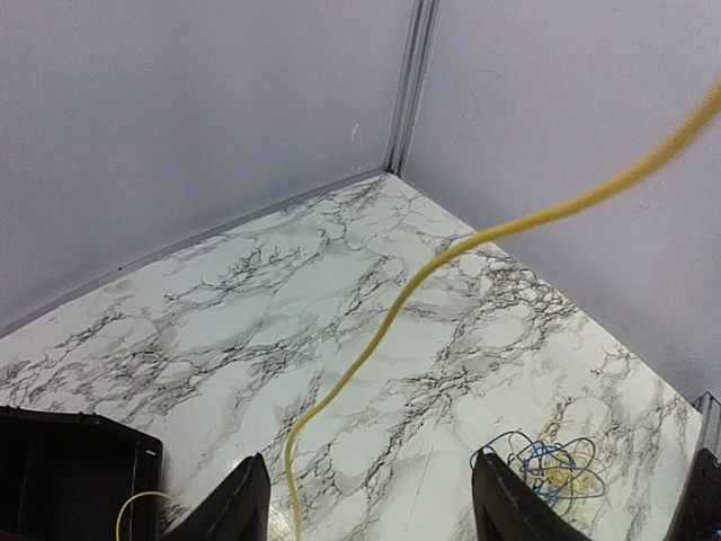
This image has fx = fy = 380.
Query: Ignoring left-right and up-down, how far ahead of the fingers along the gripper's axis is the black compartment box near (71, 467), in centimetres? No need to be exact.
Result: 10 centimetres or so.
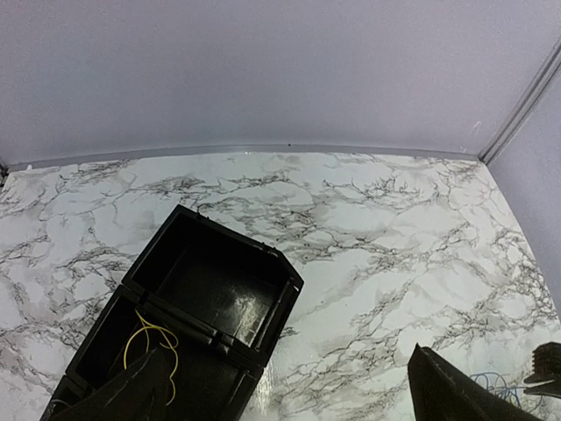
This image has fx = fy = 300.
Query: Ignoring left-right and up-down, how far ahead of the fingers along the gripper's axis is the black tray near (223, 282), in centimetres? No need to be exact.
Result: 25 centimetres or so.
